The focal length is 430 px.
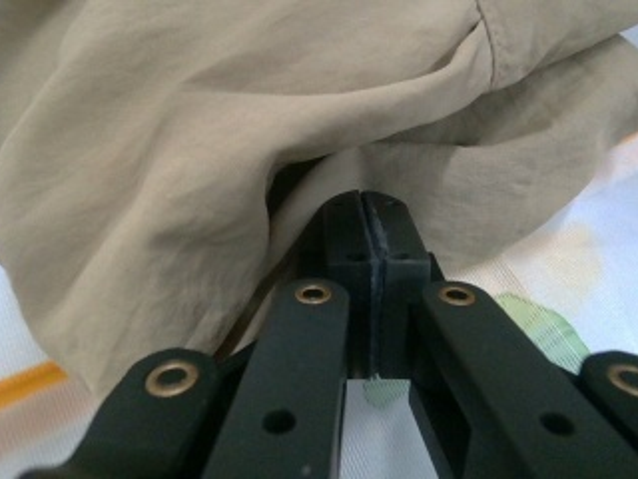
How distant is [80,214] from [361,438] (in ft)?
0.27

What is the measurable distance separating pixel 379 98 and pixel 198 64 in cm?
3.7

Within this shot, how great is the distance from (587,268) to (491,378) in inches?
3.87

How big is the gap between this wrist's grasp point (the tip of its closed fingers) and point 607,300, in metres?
0.08

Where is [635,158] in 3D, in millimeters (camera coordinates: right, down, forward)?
(112, -29, 149)

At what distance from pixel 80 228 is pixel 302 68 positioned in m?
0.06

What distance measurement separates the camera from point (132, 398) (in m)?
0.05

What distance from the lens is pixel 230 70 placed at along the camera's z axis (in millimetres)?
85

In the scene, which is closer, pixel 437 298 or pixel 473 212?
pixel 437 298

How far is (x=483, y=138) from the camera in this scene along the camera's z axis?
0.352 feet

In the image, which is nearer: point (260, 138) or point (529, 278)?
point (260, 138)

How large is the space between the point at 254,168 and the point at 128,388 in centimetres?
4.2

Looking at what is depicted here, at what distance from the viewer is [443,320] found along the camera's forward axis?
64 millimetres

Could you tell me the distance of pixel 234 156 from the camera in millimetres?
80

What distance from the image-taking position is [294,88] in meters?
0.09

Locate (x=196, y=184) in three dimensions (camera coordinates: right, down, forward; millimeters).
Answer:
(-22, -10, 79)

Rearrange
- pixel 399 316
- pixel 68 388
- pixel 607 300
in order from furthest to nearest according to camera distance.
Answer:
pixel 607 300
pixel 68 388
pixel 399 316

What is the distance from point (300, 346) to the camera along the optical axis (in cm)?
6.0

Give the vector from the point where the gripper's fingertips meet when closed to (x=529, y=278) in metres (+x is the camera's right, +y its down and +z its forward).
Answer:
(0.047, 0.009, 0.010)

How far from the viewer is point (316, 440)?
47mm

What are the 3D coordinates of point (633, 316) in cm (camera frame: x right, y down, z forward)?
(9.4, 2.3, 12.6)

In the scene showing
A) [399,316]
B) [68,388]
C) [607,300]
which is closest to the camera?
[399,316]

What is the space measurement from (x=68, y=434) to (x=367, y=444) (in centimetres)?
7.1

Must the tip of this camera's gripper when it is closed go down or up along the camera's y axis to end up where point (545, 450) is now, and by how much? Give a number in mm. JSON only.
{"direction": "down", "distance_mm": 20}

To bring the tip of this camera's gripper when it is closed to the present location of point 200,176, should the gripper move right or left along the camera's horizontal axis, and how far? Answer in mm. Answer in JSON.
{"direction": "left", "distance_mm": 35}

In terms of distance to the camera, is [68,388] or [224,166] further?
[68,388]

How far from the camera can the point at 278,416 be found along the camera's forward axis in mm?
50
